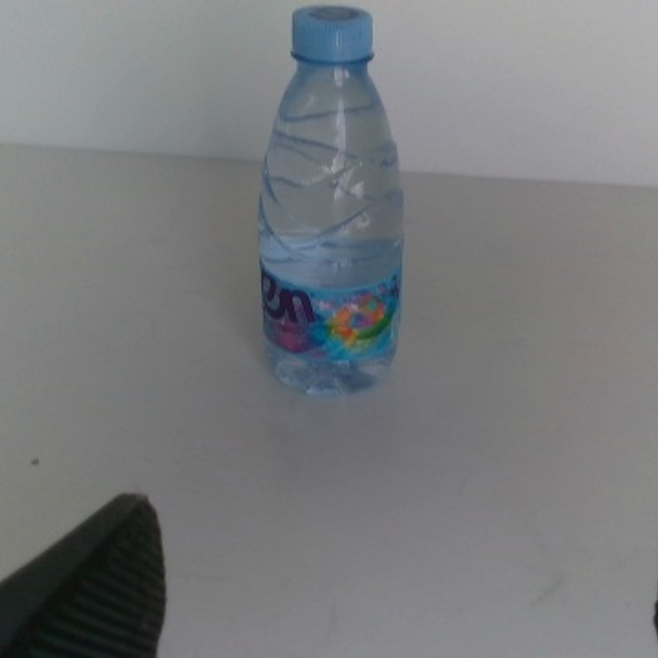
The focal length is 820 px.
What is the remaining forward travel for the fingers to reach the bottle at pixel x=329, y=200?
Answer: 23.6cm
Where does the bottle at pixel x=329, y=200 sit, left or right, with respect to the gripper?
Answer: Left
